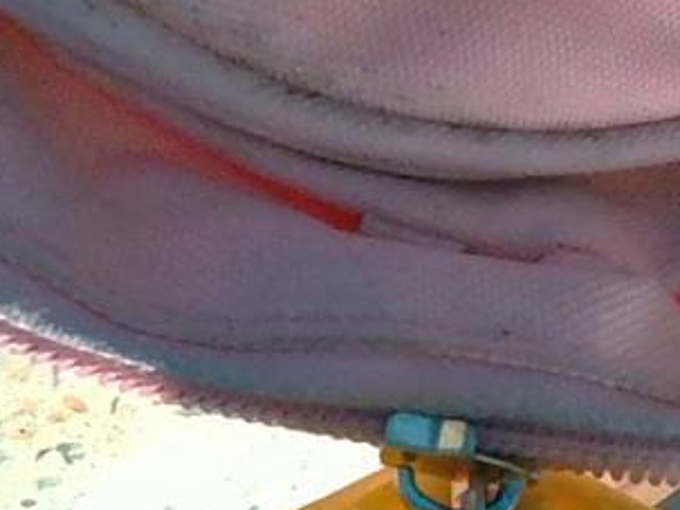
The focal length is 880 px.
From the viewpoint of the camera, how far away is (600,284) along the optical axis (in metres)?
0.087

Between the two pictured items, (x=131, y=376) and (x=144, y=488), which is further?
(x=144, y=488)

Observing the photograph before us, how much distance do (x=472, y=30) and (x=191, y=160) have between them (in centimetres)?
3.0

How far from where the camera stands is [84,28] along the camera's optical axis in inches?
3.17

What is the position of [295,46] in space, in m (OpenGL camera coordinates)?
(-0.004, 0.019, -0.081)

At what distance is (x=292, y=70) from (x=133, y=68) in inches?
0.57

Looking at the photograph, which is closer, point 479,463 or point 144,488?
point 479,463

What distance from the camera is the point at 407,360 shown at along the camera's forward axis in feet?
0.276

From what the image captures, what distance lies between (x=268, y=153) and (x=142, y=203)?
0.043ft

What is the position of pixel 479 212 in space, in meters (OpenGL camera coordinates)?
(0.015, 0.005, -0.093)

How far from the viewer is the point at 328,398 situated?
0.275ft

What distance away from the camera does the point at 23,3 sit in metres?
0.079

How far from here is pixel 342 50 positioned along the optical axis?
8.2cm

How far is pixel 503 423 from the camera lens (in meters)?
0.082

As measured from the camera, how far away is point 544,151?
0.289ft

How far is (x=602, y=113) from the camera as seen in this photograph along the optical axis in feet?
0.282

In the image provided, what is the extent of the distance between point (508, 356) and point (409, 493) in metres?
0.016

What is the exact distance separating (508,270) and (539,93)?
0.018 m

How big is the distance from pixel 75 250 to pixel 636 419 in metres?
0.054

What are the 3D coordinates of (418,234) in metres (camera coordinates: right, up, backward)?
(0.008, 0.002, -0.092)
